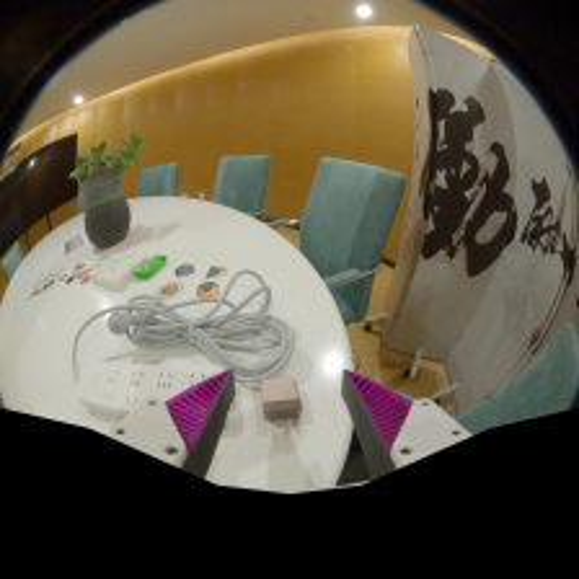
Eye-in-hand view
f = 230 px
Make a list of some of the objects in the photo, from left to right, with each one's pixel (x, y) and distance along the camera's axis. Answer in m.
1. white power strip: [112, 389]; 0.189 m
2. coiled grey cable: [146, 321]; 0.275 m
3. green plastic object: [148, 267]; 0.447 m
4. teal chair: [158, 179]; 1.531 m
5. round colorful sticker: [169, 290]; 0.410 m
6. round colorful sticker: [184, 270]; 0.476 m
7. round colorful sticker: [210, 288]; 0.421 m
8. round colorful sticker: [213, 272]; 0.469 m
9. teal chair: [241, 179]; 1.317 m
10. beige power adapter: [280, 396]; 0.217 m
11. teal chair: [350, 213]; 0.826 m

